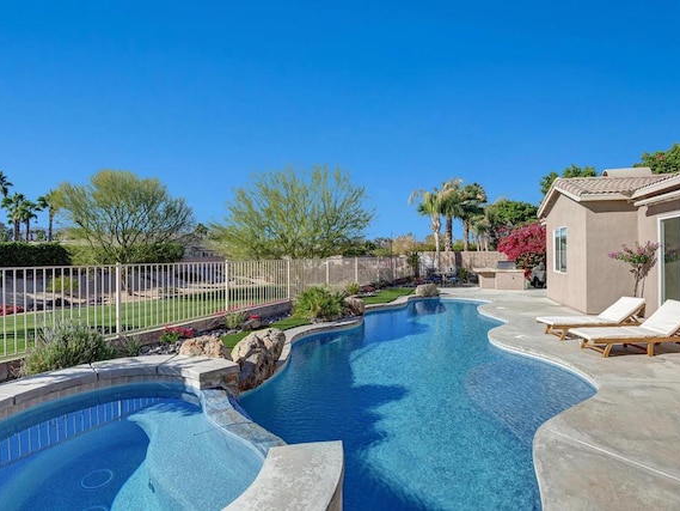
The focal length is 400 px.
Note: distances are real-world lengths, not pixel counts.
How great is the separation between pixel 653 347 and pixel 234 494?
26.2 feet

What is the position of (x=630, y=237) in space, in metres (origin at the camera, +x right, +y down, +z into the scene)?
(8.24, -0.51, 11.27)

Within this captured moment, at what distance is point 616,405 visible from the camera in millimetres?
4945

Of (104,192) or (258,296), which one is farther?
(104,192)

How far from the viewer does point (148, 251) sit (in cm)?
2262

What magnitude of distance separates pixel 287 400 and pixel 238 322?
4987 mm

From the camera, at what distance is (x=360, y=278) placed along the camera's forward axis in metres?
21.5

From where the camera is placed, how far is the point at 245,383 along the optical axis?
20.8ft

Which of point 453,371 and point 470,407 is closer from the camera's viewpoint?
point 470,407

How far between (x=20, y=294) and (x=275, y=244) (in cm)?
1304

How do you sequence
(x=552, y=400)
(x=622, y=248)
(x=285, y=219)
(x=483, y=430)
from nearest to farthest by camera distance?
(x=483, y=430)
(x=552, y=400)
(x=622, y=248)
(x=285, y=219)

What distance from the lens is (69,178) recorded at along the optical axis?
67.6ft

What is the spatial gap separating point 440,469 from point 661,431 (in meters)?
2.37

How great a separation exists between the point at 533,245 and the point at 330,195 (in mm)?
10784

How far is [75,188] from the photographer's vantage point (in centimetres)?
2055

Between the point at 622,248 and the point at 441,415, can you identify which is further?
the point at 622,248

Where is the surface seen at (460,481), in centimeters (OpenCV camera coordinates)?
(115, 216, 380)

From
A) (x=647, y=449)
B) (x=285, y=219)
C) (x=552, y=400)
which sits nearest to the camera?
(x=647, y=449)

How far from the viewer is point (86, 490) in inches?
144

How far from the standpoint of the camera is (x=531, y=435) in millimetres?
4669

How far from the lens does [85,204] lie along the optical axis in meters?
20.7

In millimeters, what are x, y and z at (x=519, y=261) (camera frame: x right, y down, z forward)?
(9627, 326, 21349)

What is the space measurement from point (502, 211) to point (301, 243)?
2887cm
